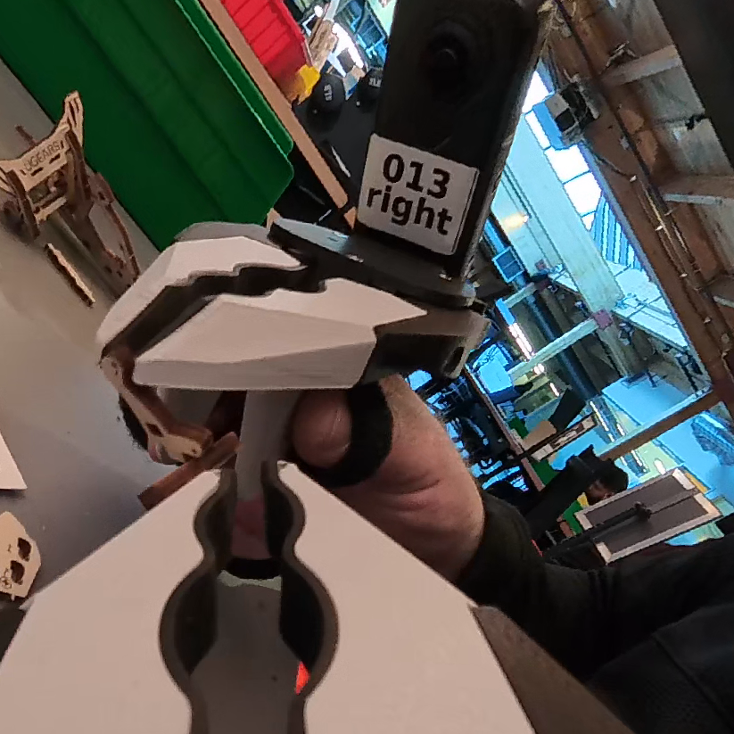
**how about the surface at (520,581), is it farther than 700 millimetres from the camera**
no

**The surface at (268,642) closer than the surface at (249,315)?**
no

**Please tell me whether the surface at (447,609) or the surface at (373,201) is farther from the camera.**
the surface at (373,201)

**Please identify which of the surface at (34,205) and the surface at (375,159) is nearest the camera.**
the surface at (375,159)

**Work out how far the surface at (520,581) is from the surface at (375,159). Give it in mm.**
187 millimetres

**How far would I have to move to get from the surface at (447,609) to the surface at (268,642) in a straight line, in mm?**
217 millimetres

